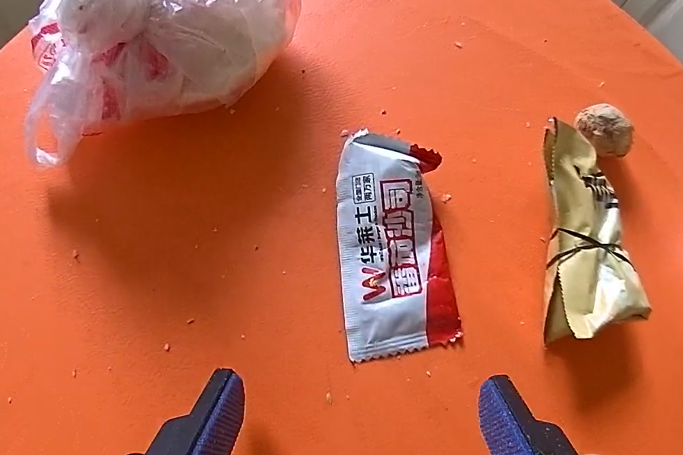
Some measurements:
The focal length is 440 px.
Treated as a south-up map, would the silver-and-red sachet located at [392, 249] lie to the south of the small brown ball located at [605, 129]? no
Nudge the silver-and-red sachet located at [392, 249] a little leftward in the picture: are the gold wrapper located at [587, 249] and the silver-and-red sachet located at [392, 249] then closer together or further apart? further apart
Scanning the photo from the right edge inward, does the gold wrapper located at [587, 249] show up earlier than the silver-and-red sachet located at [392, 249]? yes
If this photo were flipped upside down, would the gold wrapper located at [587, 249] appear below the small brown ball located at [605, 129]? no
